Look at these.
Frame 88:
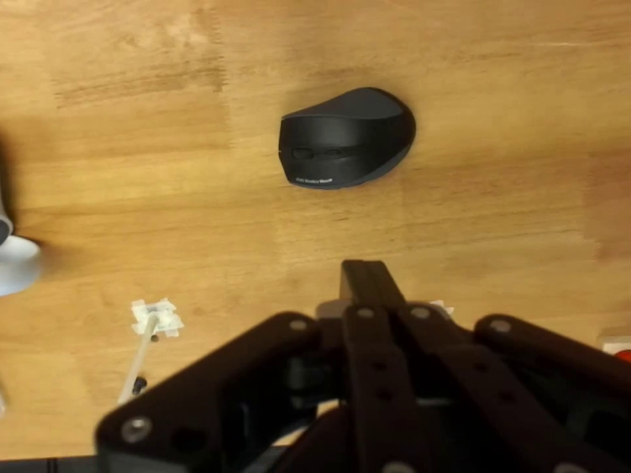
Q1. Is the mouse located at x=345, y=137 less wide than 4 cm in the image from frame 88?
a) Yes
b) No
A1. b) No

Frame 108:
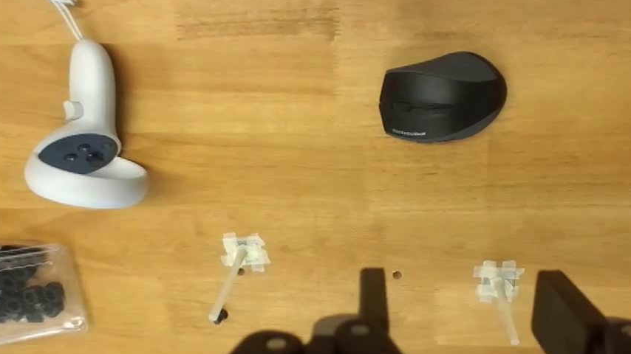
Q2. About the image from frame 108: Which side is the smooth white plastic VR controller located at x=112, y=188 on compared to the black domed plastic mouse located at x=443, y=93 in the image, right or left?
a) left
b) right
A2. a) left

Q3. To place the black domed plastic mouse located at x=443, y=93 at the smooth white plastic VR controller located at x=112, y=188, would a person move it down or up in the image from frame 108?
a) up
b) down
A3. b) down

